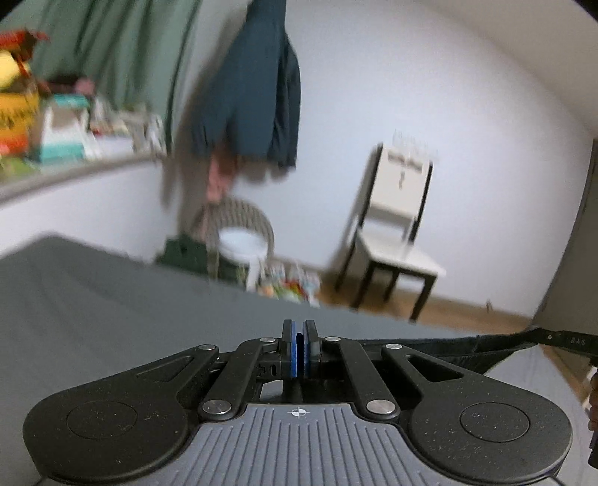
1. Which has the larger distance to the camera, pixel (516, 95) or pixel (108, 216)?
pixel (516, 95)
2. What's the distance from my viewpoint to pixel (93, 275) in centimeters?
39.0
3. what is distance of pixel (252, 264) to the camera
(in centimeters)
125.4
4. Given pixel (142, 323) and pixel (354, 35), return the one farther from the camera.
pixel (354, 35)
5. Are the camera and pixel (333, 125) separated by more than 200 centimetres? Write 1 for yes and 0 for no.
0
6. Between pixel (108, 216) and pixel (142, 323), how far is it in centimeters?
67.2
